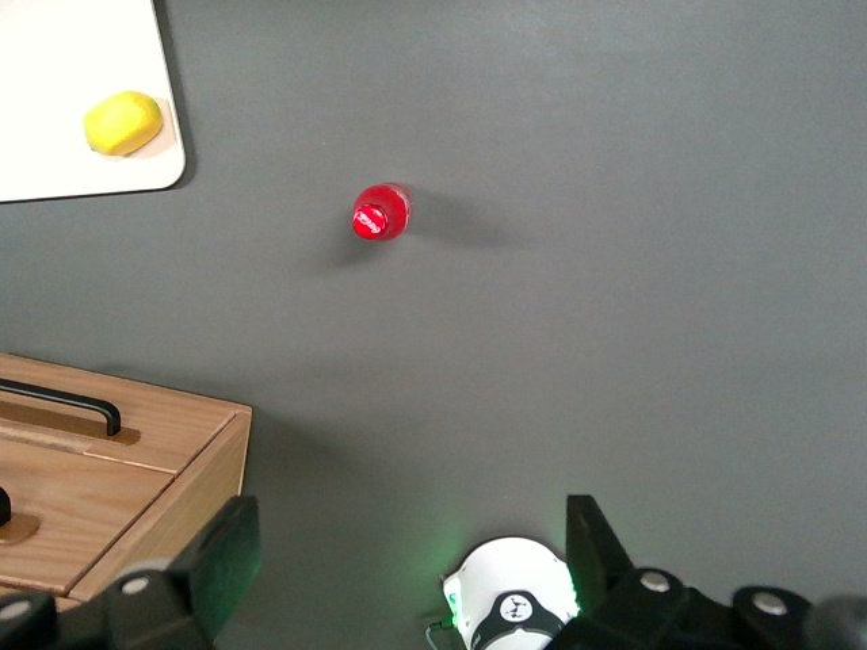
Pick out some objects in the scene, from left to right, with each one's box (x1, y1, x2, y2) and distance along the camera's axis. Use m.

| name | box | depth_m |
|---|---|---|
| wooden drawer cabinet | [0, 353, 251, 605] | 0.425 |
| white tray | [0, 0, 186, 202] | 0.531 |
| yellow lemon | [84, 91, 163, 156] | 0.513 |
| red bottle | [352, 183, 412, 241] | 0.417 |

